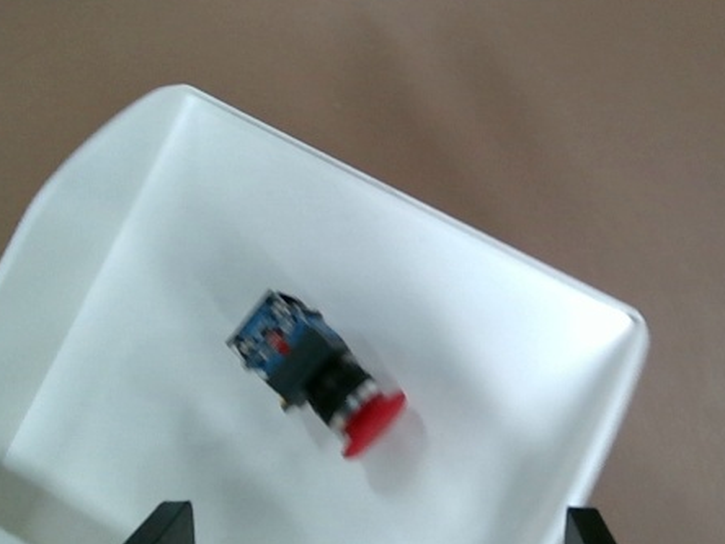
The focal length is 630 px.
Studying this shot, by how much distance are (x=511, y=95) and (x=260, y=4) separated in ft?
0.664

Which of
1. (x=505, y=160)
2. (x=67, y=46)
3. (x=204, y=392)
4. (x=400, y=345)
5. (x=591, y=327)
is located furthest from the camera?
(x=67, y=46)

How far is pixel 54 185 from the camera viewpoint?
299 mm

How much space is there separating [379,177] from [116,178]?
184 mm

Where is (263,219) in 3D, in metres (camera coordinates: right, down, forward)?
(-0.049, -0.026, 0.329)

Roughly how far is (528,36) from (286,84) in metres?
0.177

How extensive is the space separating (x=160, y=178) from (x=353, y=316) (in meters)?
0.129

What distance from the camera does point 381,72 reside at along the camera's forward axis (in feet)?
1.504

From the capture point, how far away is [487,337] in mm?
289

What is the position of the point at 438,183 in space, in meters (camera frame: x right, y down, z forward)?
(0.054, -0.062, 0.442)

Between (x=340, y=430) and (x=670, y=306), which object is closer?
(x=340, y=430)

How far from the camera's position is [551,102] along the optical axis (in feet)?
1.394

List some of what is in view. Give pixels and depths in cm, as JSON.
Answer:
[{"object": "button", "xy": [317, 371], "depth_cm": 28.7}, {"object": "drawer", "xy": [129, 322], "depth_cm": 34.3}]

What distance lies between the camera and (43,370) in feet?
1.145

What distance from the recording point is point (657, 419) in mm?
394

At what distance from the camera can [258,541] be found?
31.0cm

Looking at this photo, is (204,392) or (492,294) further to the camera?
(204,392)

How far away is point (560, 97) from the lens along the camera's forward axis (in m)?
0.423
